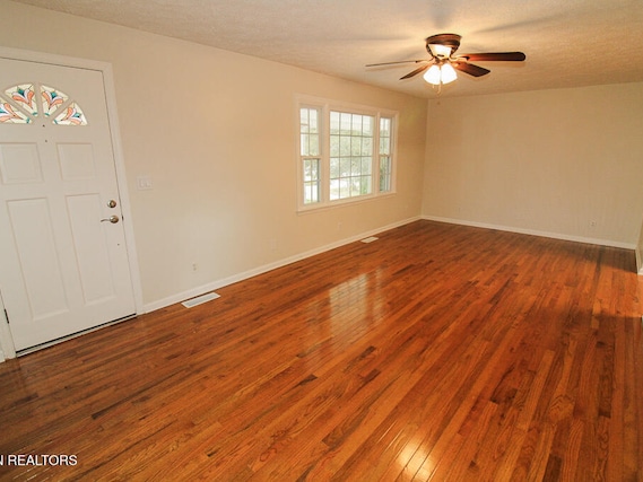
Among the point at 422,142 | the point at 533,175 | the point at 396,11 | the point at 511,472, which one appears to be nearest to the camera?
the point at 511,472

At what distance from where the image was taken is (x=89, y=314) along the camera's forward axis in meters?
3.10

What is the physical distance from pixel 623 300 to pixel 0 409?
5410mm

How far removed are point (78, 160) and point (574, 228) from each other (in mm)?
7085

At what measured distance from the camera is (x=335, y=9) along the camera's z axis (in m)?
2.45

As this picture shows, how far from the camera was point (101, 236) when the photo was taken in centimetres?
307

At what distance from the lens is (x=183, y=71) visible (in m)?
3.34

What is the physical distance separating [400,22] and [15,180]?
124 inches

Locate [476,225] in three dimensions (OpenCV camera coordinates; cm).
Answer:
(320, -33, 691)

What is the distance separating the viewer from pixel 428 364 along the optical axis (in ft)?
8.33

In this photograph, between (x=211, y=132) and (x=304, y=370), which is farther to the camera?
(x=211, y=132)

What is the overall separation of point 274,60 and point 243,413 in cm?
370

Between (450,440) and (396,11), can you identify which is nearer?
(450,440)

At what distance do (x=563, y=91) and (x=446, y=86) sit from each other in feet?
6.34

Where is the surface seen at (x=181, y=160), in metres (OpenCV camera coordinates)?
(-1.39, -0.80, 3.46)

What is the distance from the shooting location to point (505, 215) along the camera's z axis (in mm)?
6515

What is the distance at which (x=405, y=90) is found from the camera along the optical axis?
19.6 feet

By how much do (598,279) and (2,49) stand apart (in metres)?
6.16

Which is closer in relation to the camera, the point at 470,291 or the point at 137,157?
the point at 137,157

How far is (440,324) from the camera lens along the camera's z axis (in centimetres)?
309

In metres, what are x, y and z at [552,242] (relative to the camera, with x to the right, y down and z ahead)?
(4.01, 0.02, 5.77)

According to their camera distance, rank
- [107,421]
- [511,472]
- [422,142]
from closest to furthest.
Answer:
[511,472], [107,421], [422,142]

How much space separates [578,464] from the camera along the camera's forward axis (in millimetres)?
1694
